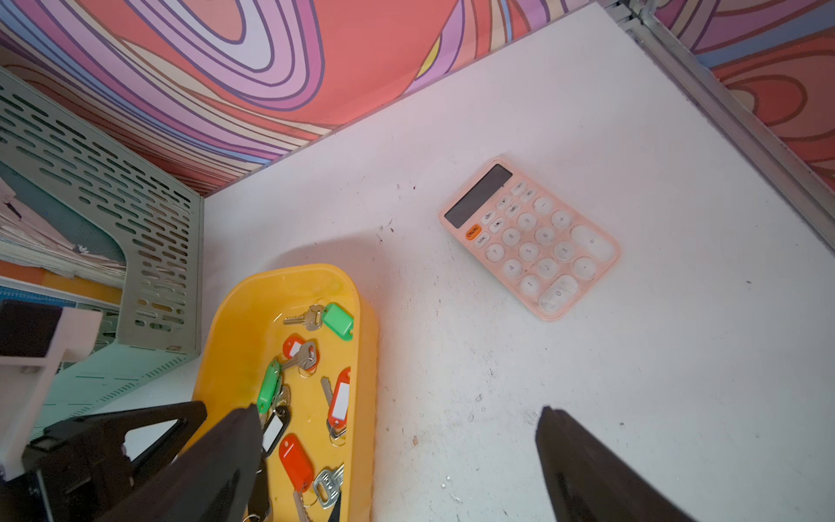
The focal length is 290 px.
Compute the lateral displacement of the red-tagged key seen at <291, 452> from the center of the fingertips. 109 millimetres left or so.
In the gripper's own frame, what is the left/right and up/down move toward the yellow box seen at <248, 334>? Go 175 millimetres left and 126 millimetres down.
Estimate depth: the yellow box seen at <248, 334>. 326 millimetres, roughly.
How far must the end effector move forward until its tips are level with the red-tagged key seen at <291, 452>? 112 millimetres ahead.
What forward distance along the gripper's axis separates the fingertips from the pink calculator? About 182 millimetres.
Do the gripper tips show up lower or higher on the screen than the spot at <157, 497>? The gripper tips are higher in the 2D image.
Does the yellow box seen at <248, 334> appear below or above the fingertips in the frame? In the frame, the yellow box seen at <248, 334> is above the fingertips.
